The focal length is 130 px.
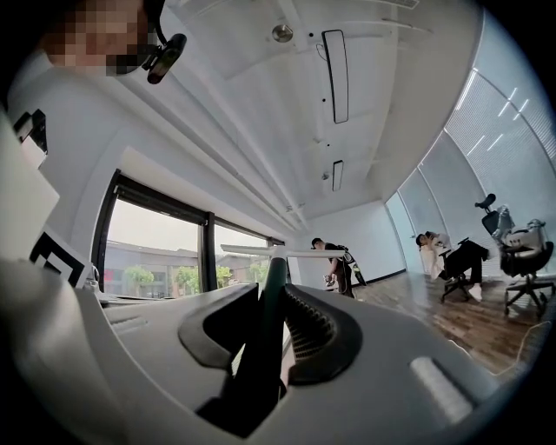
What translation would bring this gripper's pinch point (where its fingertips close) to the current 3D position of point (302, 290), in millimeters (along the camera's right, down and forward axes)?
(27, -1, -18)

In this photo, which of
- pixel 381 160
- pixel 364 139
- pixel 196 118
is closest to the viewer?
pixel 196 118

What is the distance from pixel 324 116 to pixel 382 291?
3.995 m

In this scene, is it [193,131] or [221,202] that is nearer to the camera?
[193,131]

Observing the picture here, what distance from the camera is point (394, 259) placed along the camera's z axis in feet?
10.431

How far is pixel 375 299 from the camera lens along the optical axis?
2.201 m

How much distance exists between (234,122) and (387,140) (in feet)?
11.363

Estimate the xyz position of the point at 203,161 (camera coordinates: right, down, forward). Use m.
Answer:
(-0.586, -0.474, 0.927)

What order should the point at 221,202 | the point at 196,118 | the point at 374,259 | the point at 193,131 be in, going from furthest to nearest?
1. the point at 374,259
2. the point at 221,202
3. the point at 193,131
4. the point at 196,118

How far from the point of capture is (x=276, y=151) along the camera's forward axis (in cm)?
238.9

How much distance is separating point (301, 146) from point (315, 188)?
1727mm

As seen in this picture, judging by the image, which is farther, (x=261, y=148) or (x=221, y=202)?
(x=221, y=202)

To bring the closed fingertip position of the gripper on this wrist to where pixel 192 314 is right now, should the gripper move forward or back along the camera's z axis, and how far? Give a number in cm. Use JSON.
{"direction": "back", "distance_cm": 5.9}

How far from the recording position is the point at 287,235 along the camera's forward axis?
116.72 inches

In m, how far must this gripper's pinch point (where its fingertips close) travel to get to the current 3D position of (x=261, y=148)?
1.046

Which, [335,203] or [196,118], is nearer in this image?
[196,118]

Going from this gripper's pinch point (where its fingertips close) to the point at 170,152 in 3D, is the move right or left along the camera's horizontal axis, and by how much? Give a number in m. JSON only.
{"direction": "left", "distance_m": 0.679}

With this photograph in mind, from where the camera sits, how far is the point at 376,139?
91.92 inches

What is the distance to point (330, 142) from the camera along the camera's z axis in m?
2.425

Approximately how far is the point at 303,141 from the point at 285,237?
82.61 inches

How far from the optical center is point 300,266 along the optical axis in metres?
3.343

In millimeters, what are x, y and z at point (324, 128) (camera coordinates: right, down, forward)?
(878, -1671, 2021)

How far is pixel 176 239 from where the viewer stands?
0.939 m

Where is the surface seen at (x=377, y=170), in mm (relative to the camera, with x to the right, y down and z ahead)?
(3052, -1480, 3234)

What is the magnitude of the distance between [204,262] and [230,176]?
84.8 cm

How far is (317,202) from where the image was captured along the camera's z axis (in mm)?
4367

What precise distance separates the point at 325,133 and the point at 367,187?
2985 millimetres
